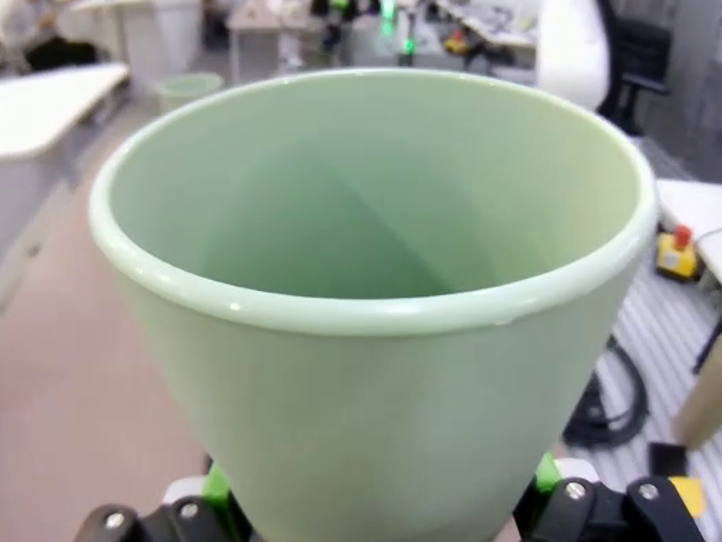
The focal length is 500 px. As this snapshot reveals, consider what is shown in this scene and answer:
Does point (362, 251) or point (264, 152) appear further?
point (362, 251)

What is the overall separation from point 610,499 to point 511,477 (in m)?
0.037

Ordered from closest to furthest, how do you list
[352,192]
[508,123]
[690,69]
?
[508,123] → [352,192] → [690,69]

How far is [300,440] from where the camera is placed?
0.063 meters

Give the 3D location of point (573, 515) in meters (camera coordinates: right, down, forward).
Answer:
(0.045, 0.051, 0.091)

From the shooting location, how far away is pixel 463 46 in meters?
1.922

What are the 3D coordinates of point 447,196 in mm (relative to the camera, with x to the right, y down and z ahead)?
(22, -18, 122)

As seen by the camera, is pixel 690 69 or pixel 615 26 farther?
pixel 690 69

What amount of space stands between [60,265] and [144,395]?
0.893 feet

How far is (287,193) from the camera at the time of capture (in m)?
0.120

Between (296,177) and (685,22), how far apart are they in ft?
11.737

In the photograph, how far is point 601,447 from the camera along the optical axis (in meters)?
0.574

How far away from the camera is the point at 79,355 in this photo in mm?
467

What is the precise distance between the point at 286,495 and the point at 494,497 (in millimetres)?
37

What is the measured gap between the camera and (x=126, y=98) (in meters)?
3.187

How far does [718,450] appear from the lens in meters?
0.547

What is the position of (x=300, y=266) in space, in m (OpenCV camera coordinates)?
(-0.016, -0.001, 0.131)

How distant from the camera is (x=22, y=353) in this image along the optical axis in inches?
18.07

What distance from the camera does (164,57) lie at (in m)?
3.009

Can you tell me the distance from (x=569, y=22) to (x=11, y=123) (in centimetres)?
121.4

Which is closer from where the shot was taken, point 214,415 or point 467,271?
point 214,415

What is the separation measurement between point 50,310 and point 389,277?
0.534 m

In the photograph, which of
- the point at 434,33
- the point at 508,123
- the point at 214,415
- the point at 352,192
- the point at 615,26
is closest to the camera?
the point at 214,415
